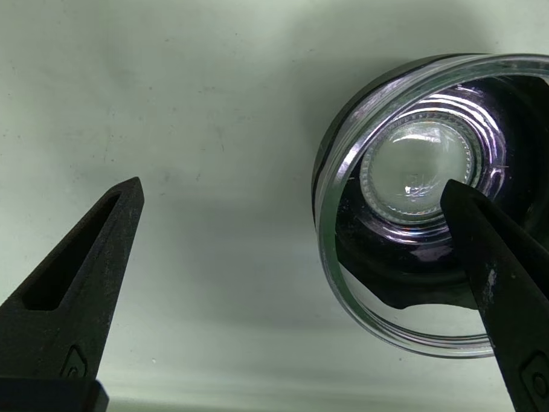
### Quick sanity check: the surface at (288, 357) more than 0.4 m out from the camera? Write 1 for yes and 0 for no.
0

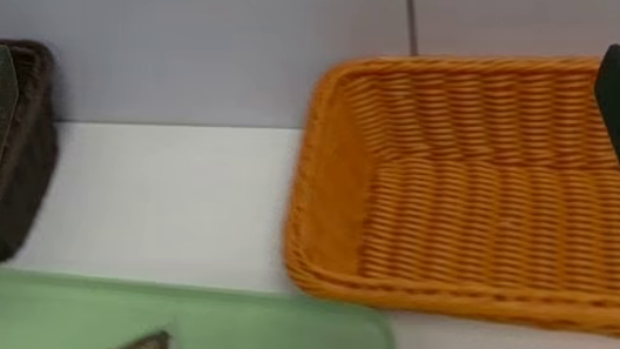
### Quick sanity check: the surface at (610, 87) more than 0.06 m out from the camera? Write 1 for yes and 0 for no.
1

